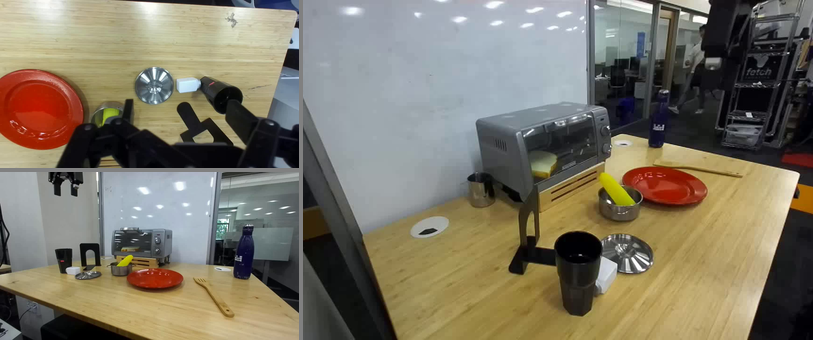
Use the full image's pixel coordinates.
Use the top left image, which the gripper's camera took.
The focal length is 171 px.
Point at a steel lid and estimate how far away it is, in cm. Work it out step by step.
Position in the image: (154, 85)
Opposite edges: (134, 85), (173, 85)
Span in the image = 173 - 134 = 39 px
True span ≈ 11.8 cm
Depth = focal length * true span / span in the image = 171 * 11.8 / 39 = 51.7 cm
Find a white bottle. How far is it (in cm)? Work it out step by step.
Position in the image: (187, 84)
Opposite edges: (176, 86), (200, 83)
Span in the image = sqrt((200 - 176)^2 + (86 - 83)^2) = 24 px
True span ≈ 7.2 cm
Depth = focal length * true span / span in the image = 171 * 7.2 / 24 = 51.3 cm
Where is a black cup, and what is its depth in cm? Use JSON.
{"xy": [214, 90], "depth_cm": 43.7}
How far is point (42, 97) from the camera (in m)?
0.492
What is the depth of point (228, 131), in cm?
62.1
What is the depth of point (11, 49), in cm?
44.3
